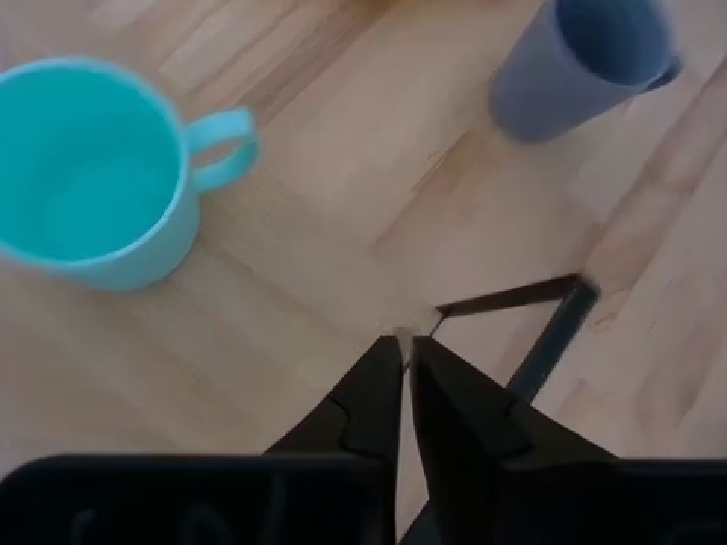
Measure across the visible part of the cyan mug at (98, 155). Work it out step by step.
True size ≈ 8.7 cm
Endpoints: (58, 274), (127, 71)
Apparent size = √((127 - 58)² + (274 - 71)²) = 214 px
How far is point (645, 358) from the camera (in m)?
0.396
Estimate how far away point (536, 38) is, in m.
0.317
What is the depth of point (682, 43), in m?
0.452
